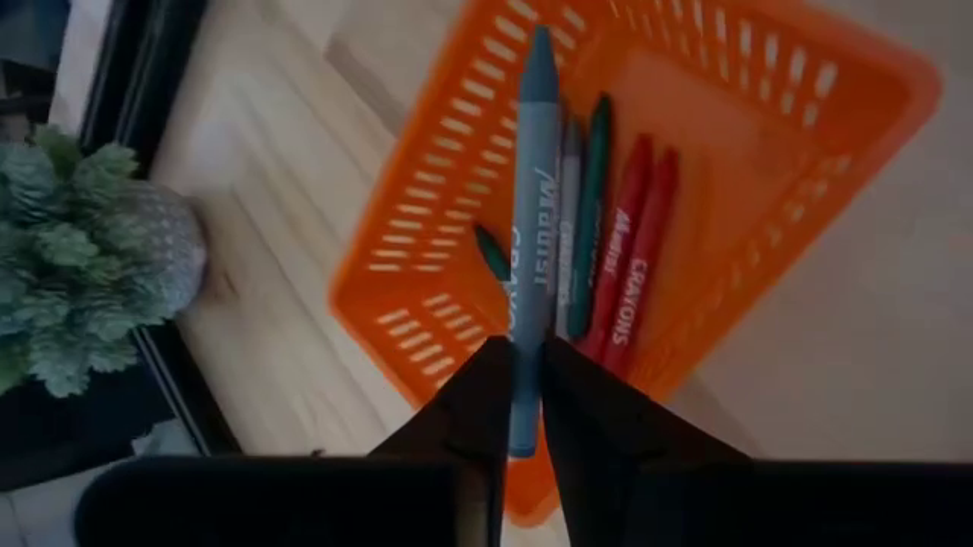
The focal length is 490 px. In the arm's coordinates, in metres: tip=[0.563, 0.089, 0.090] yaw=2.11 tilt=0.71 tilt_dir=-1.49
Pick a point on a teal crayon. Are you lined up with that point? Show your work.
Teal crayon: at (532, 183)
Spot straight below the gripper: (662, 319)
Error right in the image ≈ 0.006 m (measured parallel to the ground, though from here the point appears left of the landing spot)
Error up in the image ≈ 0.039 m
Image right, in the arm's axes = (cos(yaw), sin(yaw)) = (cos(2.11), sin(2.11)) = (-0.513, 0.858)
Image up, in the arm's axes = (-sin(yaw), cos(yaw)) = (-0.858, -0.513)
Move = error right × image right + error up × image up = 0.006 × (-0.513, 0.858) + 0.039 × (-0.858, -0.513) = (-0.037, -0.015) m
New position = tip + move = (0.563, 0.089) + (-0.037, -0.015) = (0.526, 0.074) m
Distance to move = √((-0.037)² + (-0.015)²) = 0.040 m
Lined up (within 0.02 m)? 0.040 ≥ 0.02, so no
